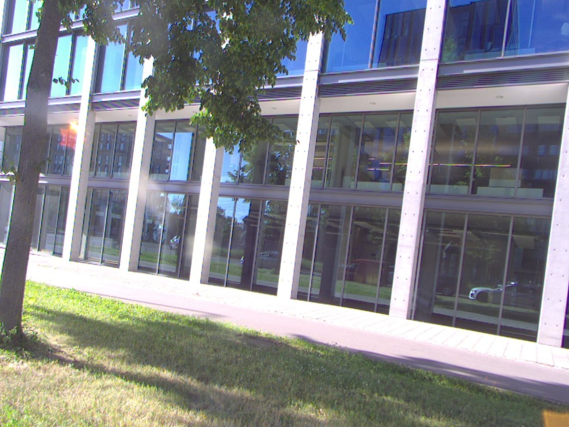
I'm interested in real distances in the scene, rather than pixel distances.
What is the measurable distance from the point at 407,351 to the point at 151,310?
17.7ft

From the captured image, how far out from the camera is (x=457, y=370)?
7.81m

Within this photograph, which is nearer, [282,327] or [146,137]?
[282,327]

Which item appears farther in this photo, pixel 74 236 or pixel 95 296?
pixel 74 236

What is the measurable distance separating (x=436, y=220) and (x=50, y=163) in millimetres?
14264

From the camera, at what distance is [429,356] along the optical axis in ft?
28.3

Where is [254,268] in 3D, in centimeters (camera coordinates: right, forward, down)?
(-121, 1832, 209)

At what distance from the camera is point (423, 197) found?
14.0 m

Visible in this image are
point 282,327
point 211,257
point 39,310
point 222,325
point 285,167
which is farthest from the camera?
point 285,167

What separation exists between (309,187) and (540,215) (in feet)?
22.6

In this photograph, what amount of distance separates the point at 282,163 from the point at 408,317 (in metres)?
18.8

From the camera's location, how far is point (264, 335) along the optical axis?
854 centimetres

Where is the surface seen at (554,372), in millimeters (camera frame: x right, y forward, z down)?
(4918, 8696, 2808)

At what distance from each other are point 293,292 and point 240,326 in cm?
633

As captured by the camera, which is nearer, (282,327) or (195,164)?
(282,327)

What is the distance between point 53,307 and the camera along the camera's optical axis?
808 centimetres

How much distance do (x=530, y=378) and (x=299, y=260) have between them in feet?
28.3

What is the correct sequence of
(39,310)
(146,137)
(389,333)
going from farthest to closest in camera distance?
(146,137), (389,333), (39,310)

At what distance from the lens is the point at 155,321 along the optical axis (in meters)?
8.47

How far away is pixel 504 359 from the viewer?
955 cm

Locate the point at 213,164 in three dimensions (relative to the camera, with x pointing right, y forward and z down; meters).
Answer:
(-2.63, 17.40, -1.72)

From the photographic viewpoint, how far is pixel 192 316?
932 cm

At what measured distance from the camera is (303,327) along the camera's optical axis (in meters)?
10.2
